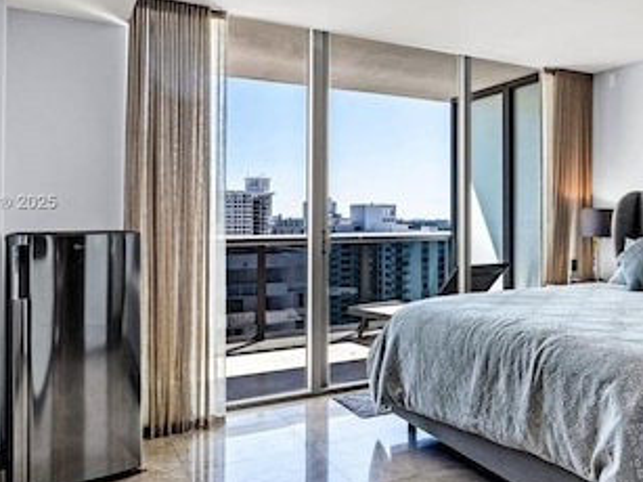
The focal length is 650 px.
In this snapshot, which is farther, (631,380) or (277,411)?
(277,411)

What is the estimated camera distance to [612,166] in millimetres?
5119

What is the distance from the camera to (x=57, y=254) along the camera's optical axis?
10.7 ft

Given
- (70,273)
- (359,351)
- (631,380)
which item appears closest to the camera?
(631,380)

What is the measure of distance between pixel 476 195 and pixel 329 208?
57.9 inches

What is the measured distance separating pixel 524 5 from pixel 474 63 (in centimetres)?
143

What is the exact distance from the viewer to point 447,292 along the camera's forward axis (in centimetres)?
497

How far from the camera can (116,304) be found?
340 centimetres

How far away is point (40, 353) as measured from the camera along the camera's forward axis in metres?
3.27

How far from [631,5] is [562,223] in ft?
7.01

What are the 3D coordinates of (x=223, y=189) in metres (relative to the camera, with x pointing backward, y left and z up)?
(-4.15, 0.56, 0.32)

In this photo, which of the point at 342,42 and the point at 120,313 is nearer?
the point at 120,313

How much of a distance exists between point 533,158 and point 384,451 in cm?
302

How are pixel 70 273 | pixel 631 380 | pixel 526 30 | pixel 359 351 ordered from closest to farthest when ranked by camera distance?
pixel 631 380
pixel 70 273
pixel 526 30
pixel 359 351

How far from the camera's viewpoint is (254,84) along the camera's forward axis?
176 inches

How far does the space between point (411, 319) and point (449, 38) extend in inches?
84.6

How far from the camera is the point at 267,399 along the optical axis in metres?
4.49

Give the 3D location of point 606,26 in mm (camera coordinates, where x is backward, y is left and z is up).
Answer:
(-3949, -1853, 1409)

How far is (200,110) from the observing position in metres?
4.05

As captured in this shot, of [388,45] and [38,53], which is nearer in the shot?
[38,53]

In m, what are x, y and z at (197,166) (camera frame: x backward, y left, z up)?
(-4.05, 0.69, 0.44)

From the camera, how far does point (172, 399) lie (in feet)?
13.2

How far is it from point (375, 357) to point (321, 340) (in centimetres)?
100
